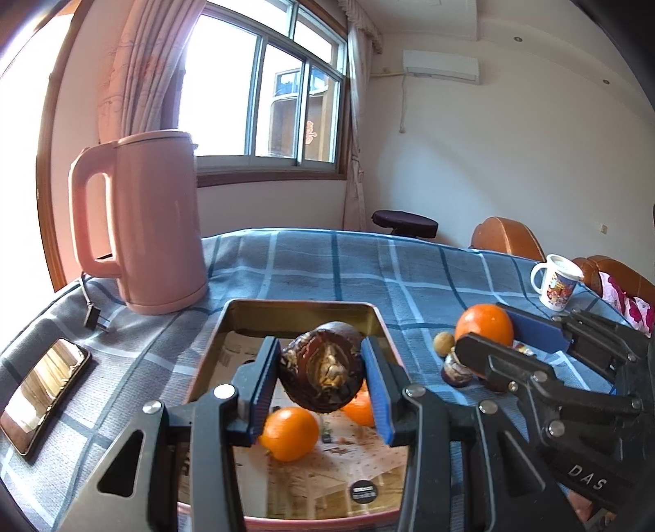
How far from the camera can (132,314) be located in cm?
26.5

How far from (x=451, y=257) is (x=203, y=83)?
4.388 ft

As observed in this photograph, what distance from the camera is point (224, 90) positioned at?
995 millimetres

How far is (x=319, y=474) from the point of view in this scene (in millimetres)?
130

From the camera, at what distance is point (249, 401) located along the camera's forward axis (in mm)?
73

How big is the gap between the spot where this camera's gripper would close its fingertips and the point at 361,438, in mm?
93

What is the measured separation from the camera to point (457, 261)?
43.1 centimetres

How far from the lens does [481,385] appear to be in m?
0.202

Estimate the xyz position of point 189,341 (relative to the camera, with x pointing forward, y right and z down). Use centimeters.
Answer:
(23.8, -14.1, 6.6)

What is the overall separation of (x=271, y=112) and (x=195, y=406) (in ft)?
5.799

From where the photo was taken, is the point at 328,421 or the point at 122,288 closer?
the point at 328,421

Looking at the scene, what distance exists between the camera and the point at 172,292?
0.930 feet

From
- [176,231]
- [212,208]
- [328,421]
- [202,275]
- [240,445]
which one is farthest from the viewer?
[212,208]

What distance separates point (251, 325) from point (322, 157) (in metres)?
2.197

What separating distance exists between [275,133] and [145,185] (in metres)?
1.549

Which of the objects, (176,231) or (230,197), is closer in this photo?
(176,231)

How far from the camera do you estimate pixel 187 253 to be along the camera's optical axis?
299 mm

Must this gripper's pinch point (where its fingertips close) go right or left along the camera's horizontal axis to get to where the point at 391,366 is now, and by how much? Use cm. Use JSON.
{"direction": "right", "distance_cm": 2.9}

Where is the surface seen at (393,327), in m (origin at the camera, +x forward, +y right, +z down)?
(0.297, 0.091, 0.059)

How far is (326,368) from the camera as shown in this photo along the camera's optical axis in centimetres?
9.9

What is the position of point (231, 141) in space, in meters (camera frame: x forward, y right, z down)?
(1.203, -0.501, -0.786)

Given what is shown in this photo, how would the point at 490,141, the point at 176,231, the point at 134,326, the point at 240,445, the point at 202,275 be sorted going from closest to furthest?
the point at 240,445 → the point at 134,326 → the point at 176,231 → the point at 202,275 → the point at 490,141

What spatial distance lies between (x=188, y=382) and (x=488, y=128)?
277.0cm

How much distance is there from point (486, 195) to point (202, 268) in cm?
254.4

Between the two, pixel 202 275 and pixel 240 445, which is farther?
pixel 202 275

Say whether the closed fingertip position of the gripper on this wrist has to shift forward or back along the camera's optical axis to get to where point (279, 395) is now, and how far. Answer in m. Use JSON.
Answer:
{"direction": "forward", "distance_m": 0.062}

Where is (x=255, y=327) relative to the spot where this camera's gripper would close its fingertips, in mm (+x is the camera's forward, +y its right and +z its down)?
(127, -69, 16)
